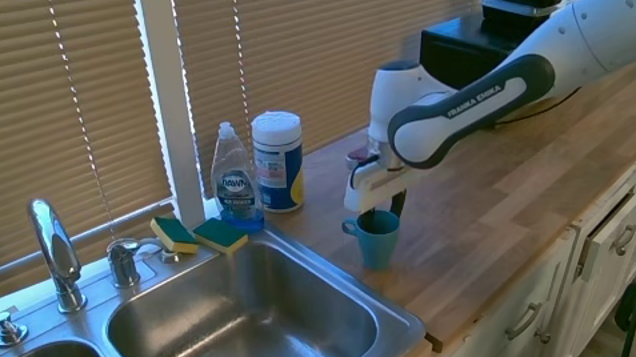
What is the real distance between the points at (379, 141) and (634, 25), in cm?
41.6
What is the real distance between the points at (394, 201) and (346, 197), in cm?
14.7
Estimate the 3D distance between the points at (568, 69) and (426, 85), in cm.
23.1
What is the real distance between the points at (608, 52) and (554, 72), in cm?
6.7
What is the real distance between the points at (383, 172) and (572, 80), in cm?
35.1
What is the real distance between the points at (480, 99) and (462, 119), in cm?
3.9
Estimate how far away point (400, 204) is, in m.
1.058
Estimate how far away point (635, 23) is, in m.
0.652
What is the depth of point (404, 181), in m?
1.022
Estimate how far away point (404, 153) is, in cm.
81.4
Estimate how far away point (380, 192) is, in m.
0.976
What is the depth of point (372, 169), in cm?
94.4
